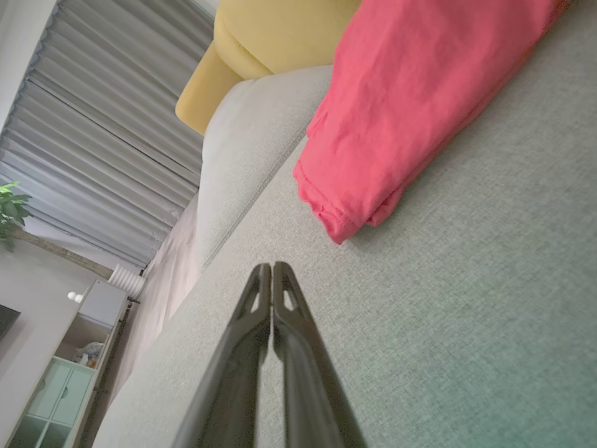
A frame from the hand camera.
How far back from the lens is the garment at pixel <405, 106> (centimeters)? Approx. 20.6 cm
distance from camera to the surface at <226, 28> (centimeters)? Approx. 143.7 cm
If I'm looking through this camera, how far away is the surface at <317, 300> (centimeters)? Approx. 20.9 cm
